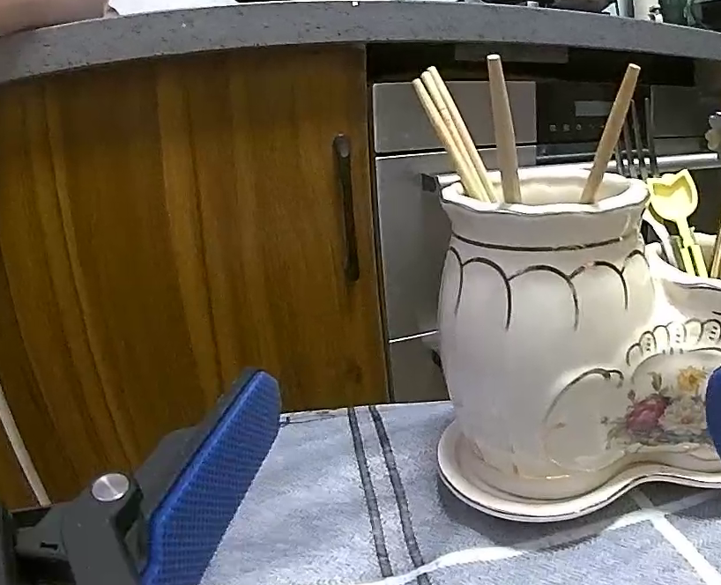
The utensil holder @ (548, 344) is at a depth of 7.3 inches.
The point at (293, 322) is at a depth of 23.1 inches.
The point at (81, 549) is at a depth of 2.6 inches.
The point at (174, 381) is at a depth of 22.5 inches.
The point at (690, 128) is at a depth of 25.7 inches.
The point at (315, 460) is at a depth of 11.7 inches.
